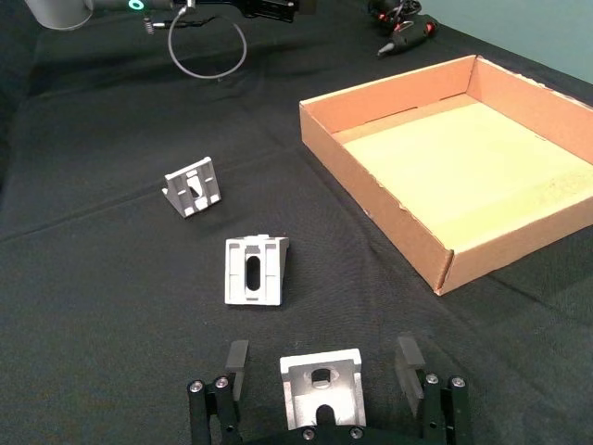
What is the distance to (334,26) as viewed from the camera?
0.575 m

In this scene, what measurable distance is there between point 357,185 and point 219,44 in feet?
1.301

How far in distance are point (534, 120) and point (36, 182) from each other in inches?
18.16

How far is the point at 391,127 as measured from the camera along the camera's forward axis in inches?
14.06

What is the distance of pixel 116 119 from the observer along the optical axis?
404 millimetres

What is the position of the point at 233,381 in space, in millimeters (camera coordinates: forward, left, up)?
(138, 24, -60)

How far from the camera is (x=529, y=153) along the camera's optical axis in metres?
0.317

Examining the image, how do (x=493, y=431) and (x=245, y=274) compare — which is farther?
(x=245, y=274)

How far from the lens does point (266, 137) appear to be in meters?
0.359

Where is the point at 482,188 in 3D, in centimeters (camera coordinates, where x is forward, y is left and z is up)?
(28.8, -14.8, 2.7)

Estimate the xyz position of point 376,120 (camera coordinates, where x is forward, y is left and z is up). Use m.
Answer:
(0.367, -0.081, 0.103)

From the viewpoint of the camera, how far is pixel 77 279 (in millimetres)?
248

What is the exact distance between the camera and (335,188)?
298 millimetres

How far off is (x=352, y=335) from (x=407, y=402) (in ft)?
0.144

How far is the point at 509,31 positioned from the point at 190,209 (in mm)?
809

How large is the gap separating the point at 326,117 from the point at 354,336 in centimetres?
21.0

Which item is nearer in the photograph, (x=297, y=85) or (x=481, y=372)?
(x=481, y=372)

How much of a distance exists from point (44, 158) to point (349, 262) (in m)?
0.319

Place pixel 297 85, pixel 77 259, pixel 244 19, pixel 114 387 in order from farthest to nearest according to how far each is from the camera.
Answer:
pixel 244 19
pixel 297 85
pixel 77 259
pixel 114 387

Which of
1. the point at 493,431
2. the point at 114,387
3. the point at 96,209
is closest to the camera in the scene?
the point at 493,431

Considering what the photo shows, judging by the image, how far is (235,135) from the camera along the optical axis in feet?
1.197

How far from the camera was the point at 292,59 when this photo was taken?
1.613 ft
